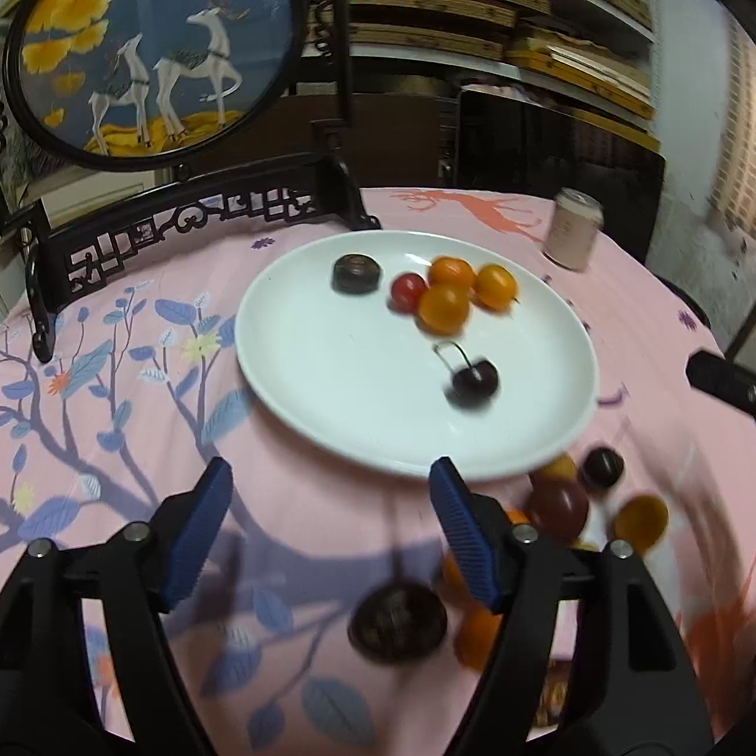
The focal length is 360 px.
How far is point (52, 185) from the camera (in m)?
0.823
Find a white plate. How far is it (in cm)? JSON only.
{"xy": [330, 373], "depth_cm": 23.3}
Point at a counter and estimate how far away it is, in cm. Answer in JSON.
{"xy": [109, 373], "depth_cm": 24.5}
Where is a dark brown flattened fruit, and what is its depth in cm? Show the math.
Pixel: (357, 274)
Edges: (332, 272), (380, 278)
Size in the image = √((380 - 332)² + (278 - 272)²) = 48 px
Physical size ≈ 4.0 cm
Depth = focal length · physical size / size in the image = 360 · 4.0 / 48 = 30.0 cm
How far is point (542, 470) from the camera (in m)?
0.167
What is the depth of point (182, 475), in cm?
18.5
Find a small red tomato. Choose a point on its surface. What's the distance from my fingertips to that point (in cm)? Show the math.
Where the fingertips would meet: pixel (328, 461), depth ≈ 13.1 cm
Small red tomato: pixel (408, 291), depth ≈ 26.2 cm
Forward = object depth - fingertip depth = 26.2 - 13.1 = 13.1 cm
Right of the fingertips ≈ 6.0 cm
Down from the fingertips ≈ -9.3 cm
Distance = √(forward² + right² + down²) = √(13.1² + 6.0² + (-9.3)²) = 17.1 cm
